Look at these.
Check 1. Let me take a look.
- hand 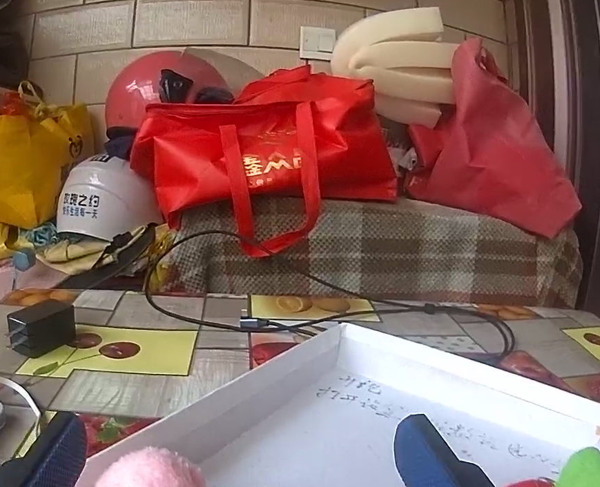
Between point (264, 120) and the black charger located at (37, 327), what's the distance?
44.2 centimeters
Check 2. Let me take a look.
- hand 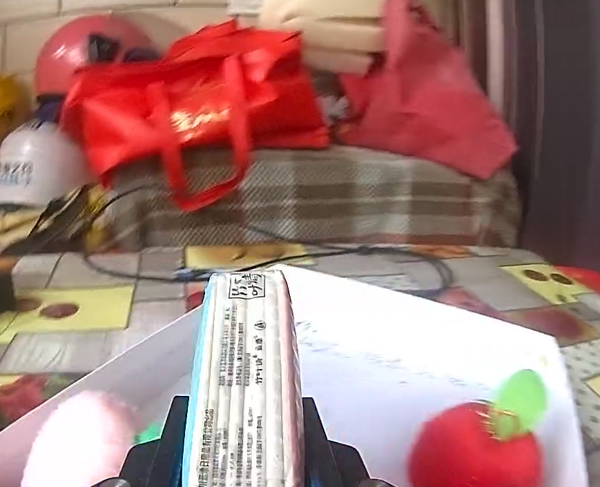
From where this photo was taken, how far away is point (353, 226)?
69.8 centimeters
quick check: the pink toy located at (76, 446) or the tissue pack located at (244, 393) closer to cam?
The tissue pack
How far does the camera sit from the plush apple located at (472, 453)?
15.6 centimeters
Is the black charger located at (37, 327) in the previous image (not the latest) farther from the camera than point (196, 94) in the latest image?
No
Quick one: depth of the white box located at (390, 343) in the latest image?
32.7 centimeters
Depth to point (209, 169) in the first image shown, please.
59.8 centimeters
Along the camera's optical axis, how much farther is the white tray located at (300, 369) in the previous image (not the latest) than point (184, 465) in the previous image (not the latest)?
16.3 centimeters
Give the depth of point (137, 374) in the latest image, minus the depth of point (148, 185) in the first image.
-50.0 centimeters
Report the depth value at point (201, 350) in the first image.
38.4 centimeters
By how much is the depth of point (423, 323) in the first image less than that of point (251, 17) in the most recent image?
37.8 centimeters
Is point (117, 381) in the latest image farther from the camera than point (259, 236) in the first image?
No
